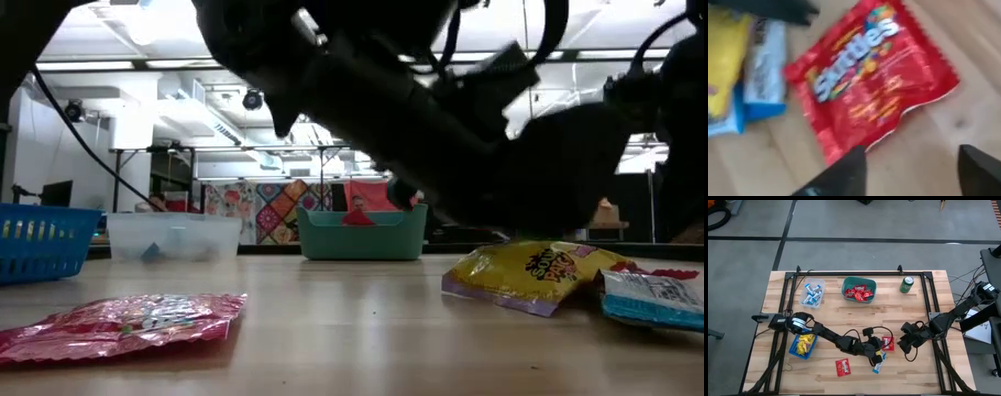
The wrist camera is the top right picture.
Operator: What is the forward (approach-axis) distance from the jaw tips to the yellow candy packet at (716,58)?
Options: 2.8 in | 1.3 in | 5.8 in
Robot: 2.8 in
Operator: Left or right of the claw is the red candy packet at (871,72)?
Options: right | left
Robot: left
